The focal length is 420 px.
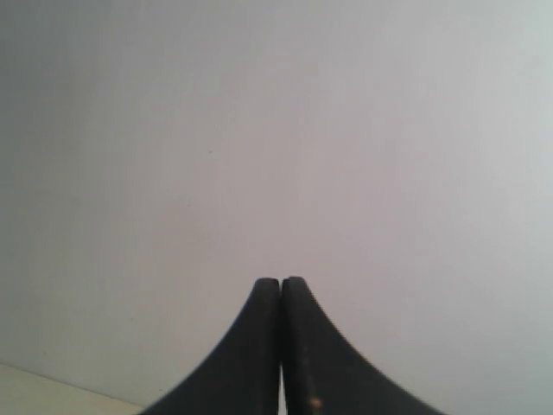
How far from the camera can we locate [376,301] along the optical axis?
0.80 meters

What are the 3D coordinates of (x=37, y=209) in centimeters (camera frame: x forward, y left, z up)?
(82.7, 45.8, -3.6)

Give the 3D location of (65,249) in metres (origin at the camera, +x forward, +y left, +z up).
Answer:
(0.834, 0.408, -0.113)

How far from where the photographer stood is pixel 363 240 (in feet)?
2.58

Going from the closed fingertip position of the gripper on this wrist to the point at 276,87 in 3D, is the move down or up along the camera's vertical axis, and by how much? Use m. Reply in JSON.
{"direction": "up", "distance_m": 0.215}

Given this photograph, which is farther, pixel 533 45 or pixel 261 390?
pixel 533 45

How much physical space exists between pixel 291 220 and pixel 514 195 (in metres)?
0.39

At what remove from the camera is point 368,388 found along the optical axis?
0.07 meters

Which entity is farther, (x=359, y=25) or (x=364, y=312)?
(x=364, y=312)

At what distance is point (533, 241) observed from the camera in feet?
2.50

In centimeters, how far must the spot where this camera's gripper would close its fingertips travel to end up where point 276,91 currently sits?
66.3

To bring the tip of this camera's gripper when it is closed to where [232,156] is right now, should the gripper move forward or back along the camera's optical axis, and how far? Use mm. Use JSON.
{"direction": "forward", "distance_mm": 657}

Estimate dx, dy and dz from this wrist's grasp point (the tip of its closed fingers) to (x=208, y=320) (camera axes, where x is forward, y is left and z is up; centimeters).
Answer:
(71.1, 13.1, -21.8)

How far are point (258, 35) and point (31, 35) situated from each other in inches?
16.23

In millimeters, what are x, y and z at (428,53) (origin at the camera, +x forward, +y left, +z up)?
(724, -258, 233)

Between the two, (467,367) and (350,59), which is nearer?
(350,59)

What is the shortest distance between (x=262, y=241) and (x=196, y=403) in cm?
74.2

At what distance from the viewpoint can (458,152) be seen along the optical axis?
747 millimetres

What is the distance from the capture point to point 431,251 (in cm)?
77.9

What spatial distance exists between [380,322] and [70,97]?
0.71 m

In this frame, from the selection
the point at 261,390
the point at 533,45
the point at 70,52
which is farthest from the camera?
the point at 70,52

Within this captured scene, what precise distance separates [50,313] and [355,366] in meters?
0.93

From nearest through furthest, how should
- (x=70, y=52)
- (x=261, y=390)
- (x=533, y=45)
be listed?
(x=261, y=390) < (x=533, y=45) < (x=70, y=52)

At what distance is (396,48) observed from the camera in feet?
2.38

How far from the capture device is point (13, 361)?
0.87 metres

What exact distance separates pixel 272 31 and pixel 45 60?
1.364 ft

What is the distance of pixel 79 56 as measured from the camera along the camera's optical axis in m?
0.77
